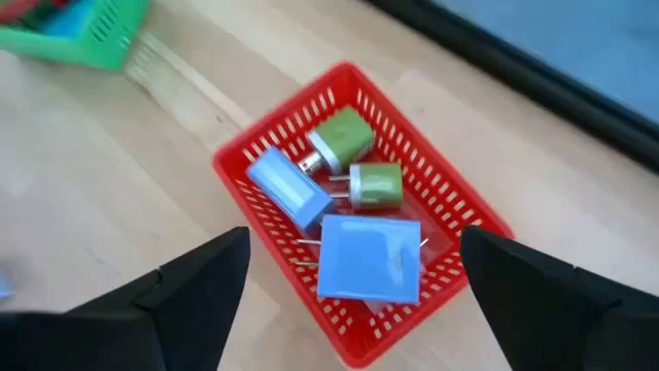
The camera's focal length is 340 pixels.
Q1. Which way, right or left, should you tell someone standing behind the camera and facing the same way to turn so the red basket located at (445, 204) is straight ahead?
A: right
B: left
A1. A: right

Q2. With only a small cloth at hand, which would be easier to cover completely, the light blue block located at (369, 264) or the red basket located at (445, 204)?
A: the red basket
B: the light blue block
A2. B: the light blue block

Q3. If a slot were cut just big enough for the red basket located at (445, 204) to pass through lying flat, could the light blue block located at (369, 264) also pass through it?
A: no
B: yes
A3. B: yes

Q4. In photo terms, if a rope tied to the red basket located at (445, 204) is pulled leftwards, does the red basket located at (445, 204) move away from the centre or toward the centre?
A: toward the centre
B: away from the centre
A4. A: toward the centre

